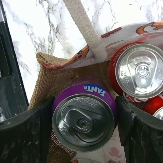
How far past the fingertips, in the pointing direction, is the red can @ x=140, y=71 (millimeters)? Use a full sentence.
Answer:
For the fingertips to be even with the red can @ x=140, y=71, the arm must advance 9 millimeters.
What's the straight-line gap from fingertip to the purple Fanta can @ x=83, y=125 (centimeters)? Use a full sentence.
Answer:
The gap from the gripper tips to the purple Fanta can @ x=83, y=125 is around 3.9 centimeters.
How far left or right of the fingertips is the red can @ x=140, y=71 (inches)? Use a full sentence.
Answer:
The TCP must translate sideways to align with the red can @ x=140, y=71, by 2.2 inches right.
